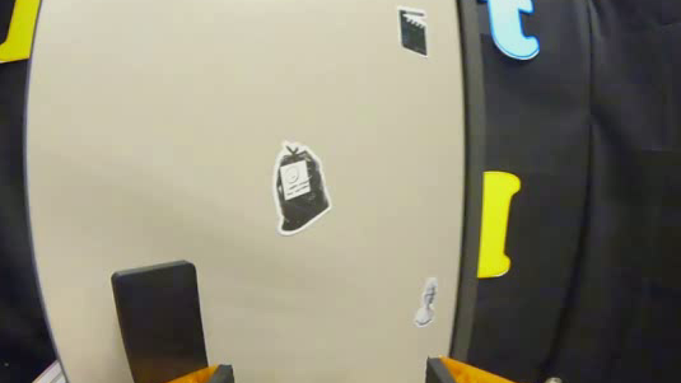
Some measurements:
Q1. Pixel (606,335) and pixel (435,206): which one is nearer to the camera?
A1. Pixel (435,206).

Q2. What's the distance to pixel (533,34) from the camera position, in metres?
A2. 1.006 meters.

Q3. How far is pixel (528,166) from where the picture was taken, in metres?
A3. 1.037 meters.

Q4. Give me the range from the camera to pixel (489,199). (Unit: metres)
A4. 1.028 meters.

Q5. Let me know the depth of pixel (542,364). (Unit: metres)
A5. 1.139 meters.

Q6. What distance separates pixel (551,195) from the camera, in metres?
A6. 1.056 meters.

